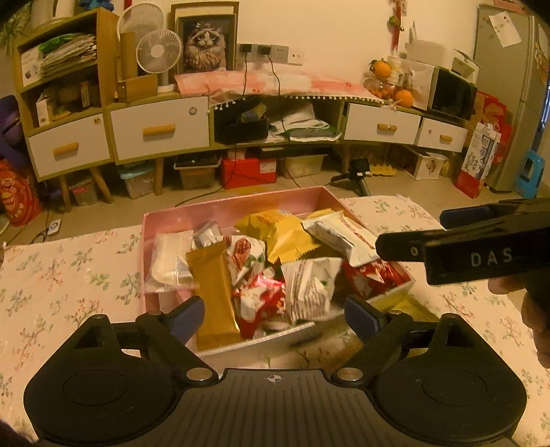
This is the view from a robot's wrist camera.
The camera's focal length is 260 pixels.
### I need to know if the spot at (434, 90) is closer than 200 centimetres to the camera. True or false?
True.

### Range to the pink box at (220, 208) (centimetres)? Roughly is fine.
33

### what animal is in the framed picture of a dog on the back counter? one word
cat

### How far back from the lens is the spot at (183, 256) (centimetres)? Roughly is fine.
24

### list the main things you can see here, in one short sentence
there's a pink box of packets on a floral tablecloth, black gripper parts, white fans, a framed cat picture, drawers, shelves, oranges and a fridge.

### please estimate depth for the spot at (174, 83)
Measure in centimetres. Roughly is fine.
85

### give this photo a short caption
snack packets in a pink box

